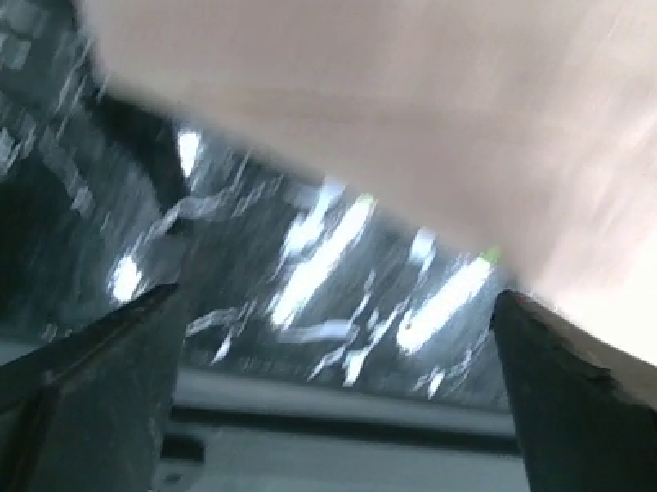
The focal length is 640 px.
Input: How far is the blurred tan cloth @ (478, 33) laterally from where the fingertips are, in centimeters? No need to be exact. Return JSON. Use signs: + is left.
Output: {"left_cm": -3}
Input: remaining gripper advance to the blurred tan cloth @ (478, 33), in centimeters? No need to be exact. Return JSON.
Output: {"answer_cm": 2}
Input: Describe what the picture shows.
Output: A blurry close view shows two dark gripper fingers in front of a shiny black surface with white veins and bright reflections, with a pale pinkish-tan surface covering the upper right.
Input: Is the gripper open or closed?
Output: The gripper is open, with a wide gap between its two fingers.
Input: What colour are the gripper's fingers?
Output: Dark grey or black
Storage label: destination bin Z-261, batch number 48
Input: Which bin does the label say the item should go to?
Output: Bin Z-261
